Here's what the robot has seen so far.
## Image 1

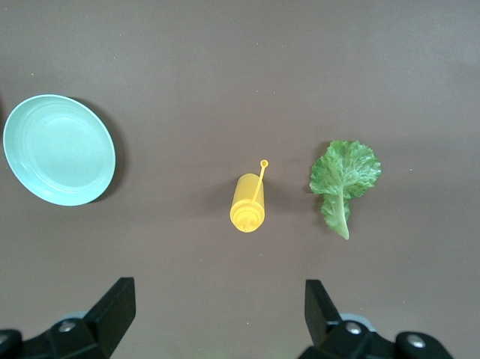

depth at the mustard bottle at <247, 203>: 39.4 centimeters.
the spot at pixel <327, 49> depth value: 46.3 centimeters.
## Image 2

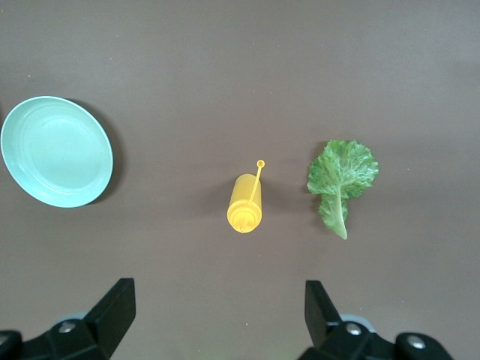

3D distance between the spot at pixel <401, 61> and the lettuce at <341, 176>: 20.7 centimeters.
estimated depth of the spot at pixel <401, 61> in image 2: 46.3 centimeters.
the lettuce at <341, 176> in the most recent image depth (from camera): 49.9 centimeters.
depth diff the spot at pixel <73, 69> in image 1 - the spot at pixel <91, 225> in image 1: -8.5 centimeters.
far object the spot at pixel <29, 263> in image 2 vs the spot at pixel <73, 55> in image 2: The spot at pixel <29, 263> in image 2.
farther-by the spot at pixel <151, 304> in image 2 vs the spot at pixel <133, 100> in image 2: 12.2 centimeters.
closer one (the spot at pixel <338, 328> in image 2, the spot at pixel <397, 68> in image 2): The spot at pixel <338, 328> in image 2.
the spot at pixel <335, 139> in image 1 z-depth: 50.4 centimeters.
